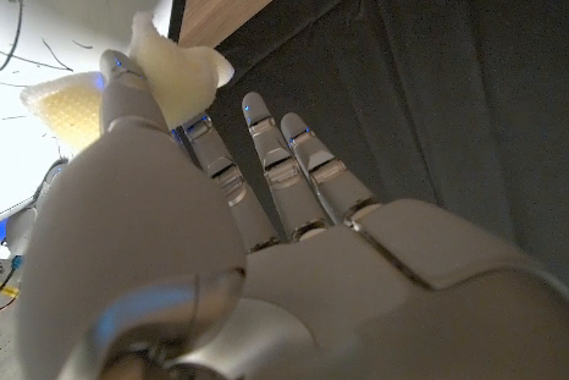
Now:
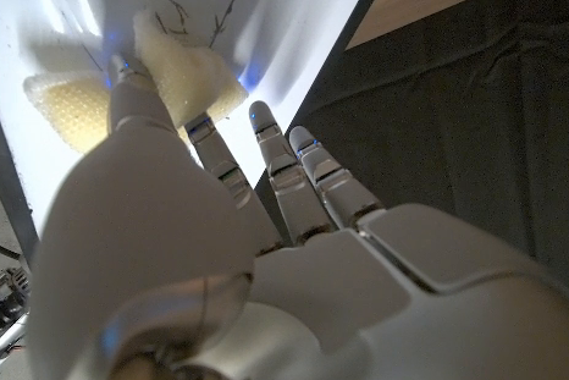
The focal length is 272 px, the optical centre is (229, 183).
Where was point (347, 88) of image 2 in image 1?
[262, 49]
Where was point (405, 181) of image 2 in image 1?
[323, 117]
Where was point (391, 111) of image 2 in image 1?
[299, 61]
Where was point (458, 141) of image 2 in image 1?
[351, 72]
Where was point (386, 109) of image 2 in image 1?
[295, 60]
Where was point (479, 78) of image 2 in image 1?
[353, 16]
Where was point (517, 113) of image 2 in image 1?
[384, 37]
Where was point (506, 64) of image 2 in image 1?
[368, 0]
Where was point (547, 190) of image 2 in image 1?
[417, 93]
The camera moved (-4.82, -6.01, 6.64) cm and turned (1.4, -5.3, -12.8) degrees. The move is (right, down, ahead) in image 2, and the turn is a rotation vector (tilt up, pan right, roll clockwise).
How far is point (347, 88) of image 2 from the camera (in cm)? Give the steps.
Match in image 1: (262, 49)
Lens distortion: small, but non-square pixels can throw off triangulation
Depth by eye ≈ 55.8 cm
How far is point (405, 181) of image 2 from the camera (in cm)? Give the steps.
Match in image 1: (323, 117)
Lens distortion: small, but non-square pixels can throw off triangulation
Depth by eye ≈ 51.2 cm
